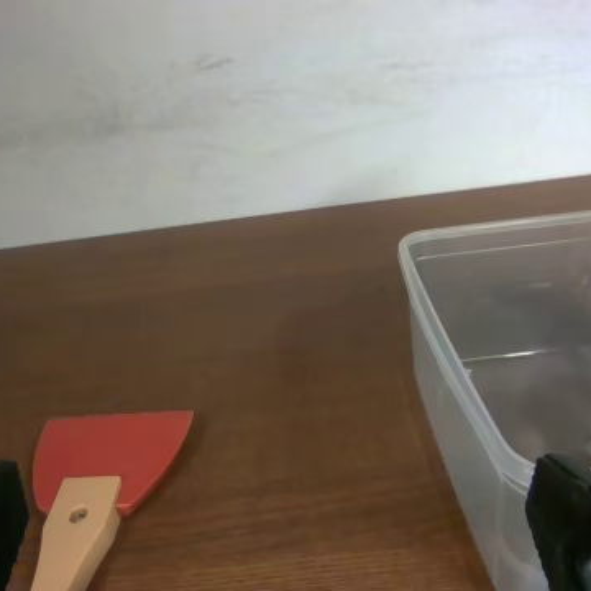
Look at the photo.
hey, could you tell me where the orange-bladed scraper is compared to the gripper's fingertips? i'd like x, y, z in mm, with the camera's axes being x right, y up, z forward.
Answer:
(-103, -59, 220)
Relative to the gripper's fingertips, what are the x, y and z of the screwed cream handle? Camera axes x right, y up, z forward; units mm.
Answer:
(-101, -83, 172)
